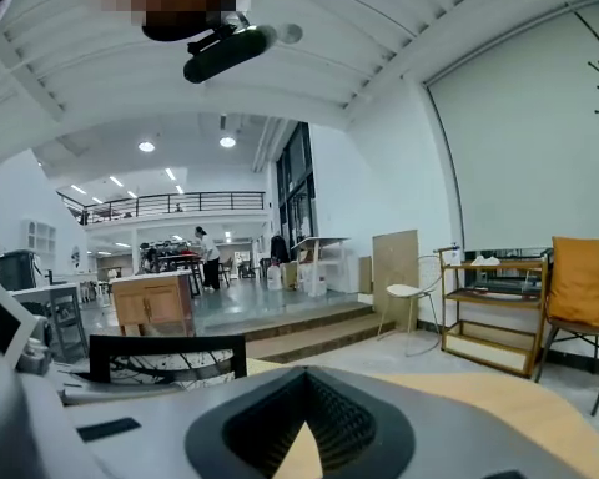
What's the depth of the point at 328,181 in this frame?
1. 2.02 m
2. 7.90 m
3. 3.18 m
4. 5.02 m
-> 3.
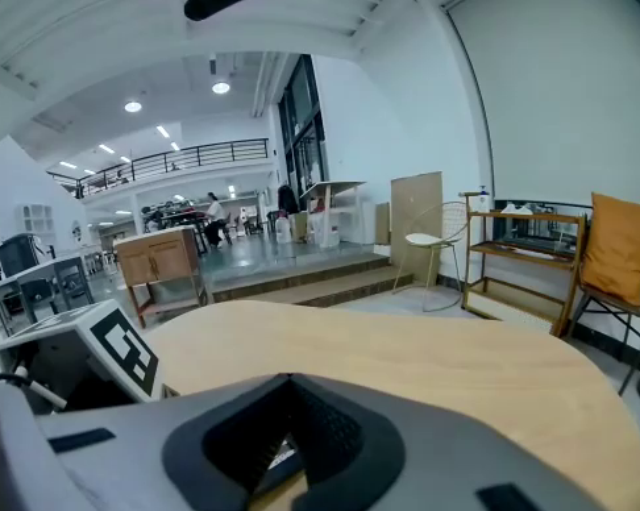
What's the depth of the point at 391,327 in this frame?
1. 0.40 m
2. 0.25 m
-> 1.
